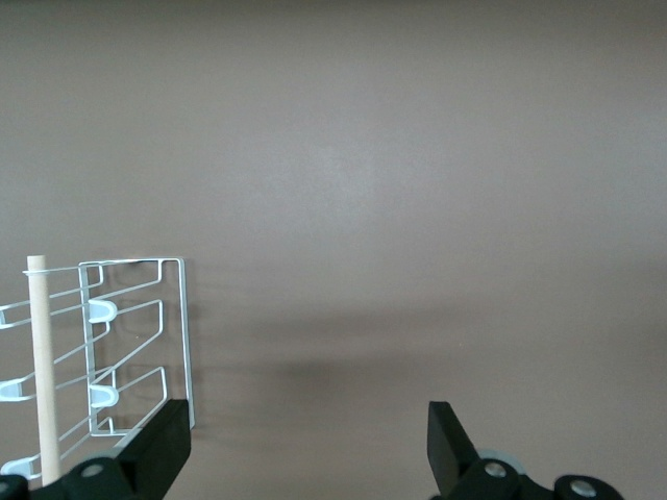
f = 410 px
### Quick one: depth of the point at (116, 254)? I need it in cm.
51.4 cm

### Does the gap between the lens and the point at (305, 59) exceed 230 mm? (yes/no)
yes

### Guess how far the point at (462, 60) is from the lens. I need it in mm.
493 mm

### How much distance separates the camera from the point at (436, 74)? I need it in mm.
494 mm

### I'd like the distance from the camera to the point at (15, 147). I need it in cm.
50.6 cm

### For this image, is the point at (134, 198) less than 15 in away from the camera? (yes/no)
no

